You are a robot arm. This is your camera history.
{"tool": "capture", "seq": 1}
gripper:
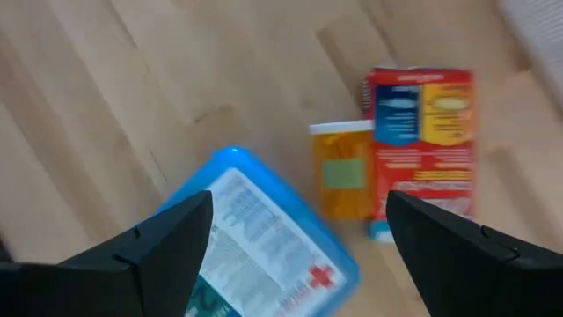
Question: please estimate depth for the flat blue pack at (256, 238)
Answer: 20.3 centimetres

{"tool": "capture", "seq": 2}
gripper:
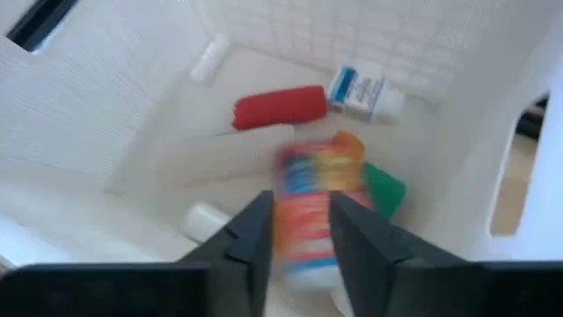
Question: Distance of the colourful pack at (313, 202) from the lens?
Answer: 24.5 centimetres

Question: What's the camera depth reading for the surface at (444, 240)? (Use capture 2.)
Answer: 19.9 centimetres

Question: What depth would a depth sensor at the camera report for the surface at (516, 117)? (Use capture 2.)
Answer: 16.9 centimetres

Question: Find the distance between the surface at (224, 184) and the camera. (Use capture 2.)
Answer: 34.7 centimetres

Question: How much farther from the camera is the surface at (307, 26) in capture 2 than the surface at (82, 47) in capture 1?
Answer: 8.0 centimetres

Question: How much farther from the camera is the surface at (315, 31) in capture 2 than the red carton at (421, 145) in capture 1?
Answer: 10.4 centimetres

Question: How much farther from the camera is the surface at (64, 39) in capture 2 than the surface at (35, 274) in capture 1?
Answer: 21.6 centimetres

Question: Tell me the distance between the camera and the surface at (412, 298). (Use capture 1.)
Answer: 23.7 centimetres

